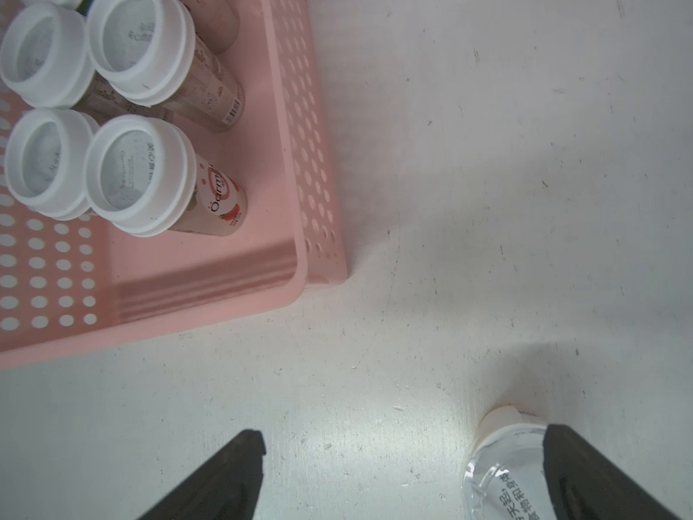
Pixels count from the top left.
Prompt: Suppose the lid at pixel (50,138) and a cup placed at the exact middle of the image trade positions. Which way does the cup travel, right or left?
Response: Left

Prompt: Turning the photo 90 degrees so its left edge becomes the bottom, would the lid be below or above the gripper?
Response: Below

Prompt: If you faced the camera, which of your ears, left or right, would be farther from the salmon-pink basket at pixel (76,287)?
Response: Left

